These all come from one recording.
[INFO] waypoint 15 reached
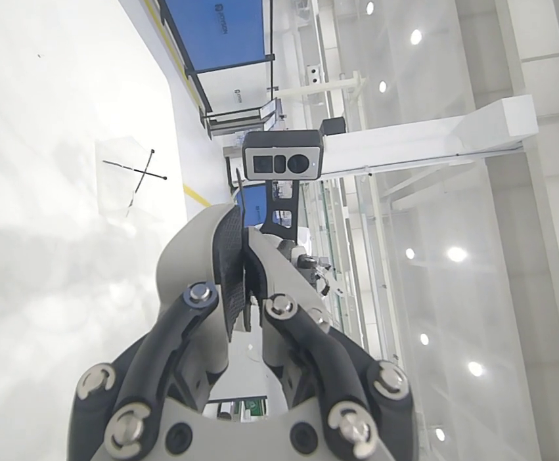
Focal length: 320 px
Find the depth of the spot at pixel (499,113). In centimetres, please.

323 cm

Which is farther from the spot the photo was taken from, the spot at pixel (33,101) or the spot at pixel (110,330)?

the spot at pixel (110,330)

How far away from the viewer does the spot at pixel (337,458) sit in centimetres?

6 cm

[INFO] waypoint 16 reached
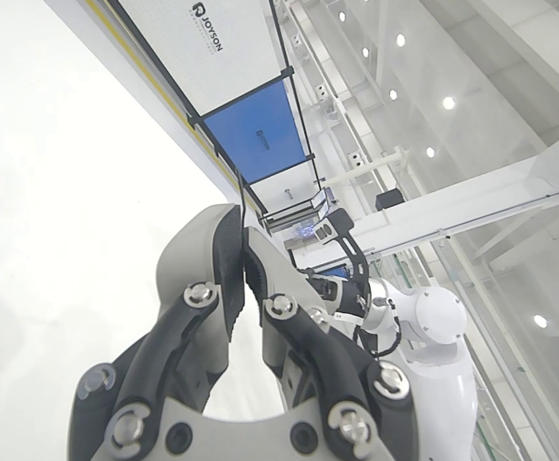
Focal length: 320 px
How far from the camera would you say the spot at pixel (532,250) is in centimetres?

414 cm

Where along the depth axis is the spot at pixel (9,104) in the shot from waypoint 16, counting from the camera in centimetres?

23 cm

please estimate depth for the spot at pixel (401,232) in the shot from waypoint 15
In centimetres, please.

528 cm

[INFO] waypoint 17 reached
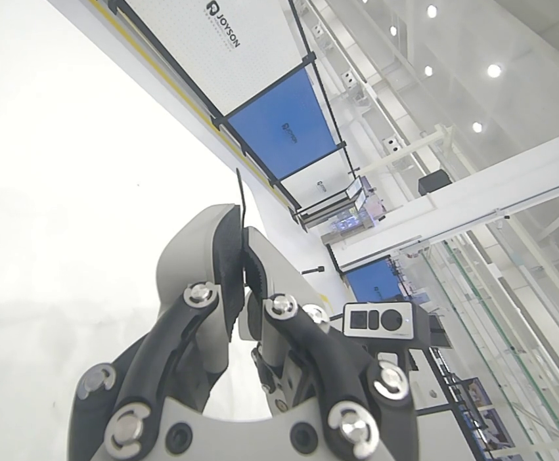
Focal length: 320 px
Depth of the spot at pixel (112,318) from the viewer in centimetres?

23 cm

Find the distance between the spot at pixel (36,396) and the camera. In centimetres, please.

16 cm

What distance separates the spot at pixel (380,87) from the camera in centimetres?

543 cm

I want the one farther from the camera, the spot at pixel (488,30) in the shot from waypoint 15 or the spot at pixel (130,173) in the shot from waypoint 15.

the spot at pixel (488,30) in the shot from waypoint 15

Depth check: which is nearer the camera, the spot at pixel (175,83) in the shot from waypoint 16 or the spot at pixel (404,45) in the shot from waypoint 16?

the spot at pixel (175,83) in the shot from waypoint 16

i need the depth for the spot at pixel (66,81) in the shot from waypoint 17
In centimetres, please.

29 cm

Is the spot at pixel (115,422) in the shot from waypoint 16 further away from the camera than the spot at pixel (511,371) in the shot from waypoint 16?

no

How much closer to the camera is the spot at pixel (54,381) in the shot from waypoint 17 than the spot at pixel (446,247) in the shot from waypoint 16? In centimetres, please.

491 cm

